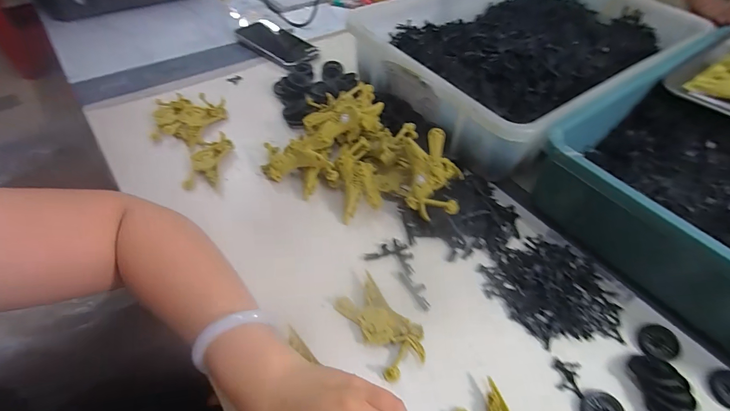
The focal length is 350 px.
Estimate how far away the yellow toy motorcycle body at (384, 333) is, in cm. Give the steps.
Edge pixels: (364, 277), (424, 361)
Physical size across the line of sight ≈ 10.0 cm
Apparent size = √((424 - 364)² + (361 - 277)²) = 103 px
Depth = focal length · physical size / apparent size = 350 · 10.0 / 103 = 34.0 cm
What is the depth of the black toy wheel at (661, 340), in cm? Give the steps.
Edge pixels: (637, 342), (679, 342)
Physical size across the line of sight ≈ 4.2 cm
Apparent size = 679 - 637 = 42 px
Depth = focal length · physical size / apparent size = 350 · 4.2 / 42 = 35.0 cm
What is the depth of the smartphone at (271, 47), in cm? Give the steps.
Edge pixels: (241, 27), (307, 62)
Physical size across the line of sight ≈ 14.0 cm
Apparent size = √((307 - 241)² + (62 - 27)²) = 75 px
Depth = focal length · physical size / apparent size = 350 · 14.0 / 75 = 65.3 cm
